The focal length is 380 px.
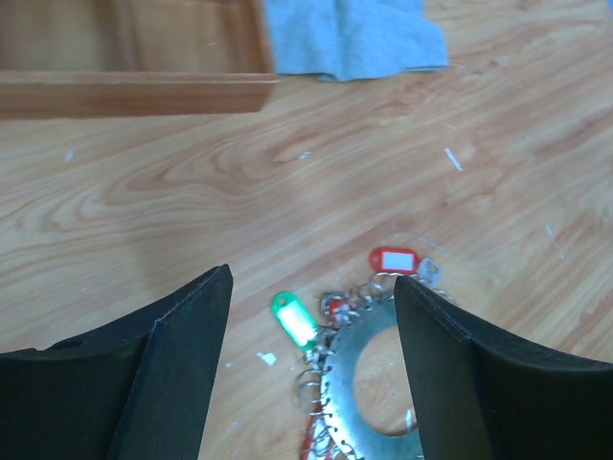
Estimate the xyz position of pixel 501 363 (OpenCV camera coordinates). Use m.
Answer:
(0.033, 0.023, 0.065)

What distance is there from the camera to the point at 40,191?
23.2 centimetres

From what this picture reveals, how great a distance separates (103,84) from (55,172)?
7.0cm

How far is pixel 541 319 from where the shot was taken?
1.251ft

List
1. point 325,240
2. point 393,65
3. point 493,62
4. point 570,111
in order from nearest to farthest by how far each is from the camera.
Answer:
point 325,240
point 393,65
point 493,62
point 570,111

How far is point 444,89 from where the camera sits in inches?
14.66

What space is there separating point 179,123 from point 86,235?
0.327ft

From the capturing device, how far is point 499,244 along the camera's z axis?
1.221 ft

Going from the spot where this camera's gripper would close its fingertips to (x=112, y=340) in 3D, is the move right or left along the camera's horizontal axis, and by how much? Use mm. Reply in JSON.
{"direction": "left", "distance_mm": 41}

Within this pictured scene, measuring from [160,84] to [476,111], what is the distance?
1.015 feet

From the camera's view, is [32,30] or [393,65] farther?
[393,65]

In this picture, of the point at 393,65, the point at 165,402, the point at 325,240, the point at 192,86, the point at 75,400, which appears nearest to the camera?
the point at 75,400

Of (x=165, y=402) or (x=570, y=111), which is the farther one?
(x=570, y=111)

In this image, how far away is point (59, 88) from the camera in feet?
0.678

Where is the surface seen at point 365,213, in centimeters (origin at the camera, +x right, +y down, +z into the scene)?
(4.5, -1.7, 31.9)

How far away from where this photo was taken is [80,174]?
0.793ft

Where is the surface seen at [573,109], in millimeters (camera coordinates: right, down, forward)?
(315, -149, 447)

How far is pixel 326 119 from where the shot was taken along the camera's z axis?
31.6 cm

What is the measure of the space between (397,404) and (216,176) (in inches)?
9.14

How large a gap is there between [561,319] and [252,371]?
0.332 meters

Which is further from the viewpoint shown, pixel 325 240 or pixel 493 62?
pixel 493 62

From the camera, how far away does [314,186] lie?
304 mm

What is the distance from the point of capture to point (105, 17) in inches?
10.05

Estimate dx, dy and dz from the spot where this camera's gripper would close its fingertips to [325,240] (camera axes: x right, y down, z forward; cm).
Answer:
(1.1, -1.3, 15.2)

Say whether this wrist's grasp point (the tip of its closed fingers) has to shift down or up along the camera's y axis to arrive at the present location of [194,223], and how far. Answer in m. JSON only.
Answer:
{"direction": "up", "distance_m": 0.025}

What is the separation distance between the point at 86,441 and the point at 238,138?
248 millimetres

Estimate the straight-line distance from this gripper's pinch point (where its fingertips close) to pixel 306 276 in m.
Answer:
0.143
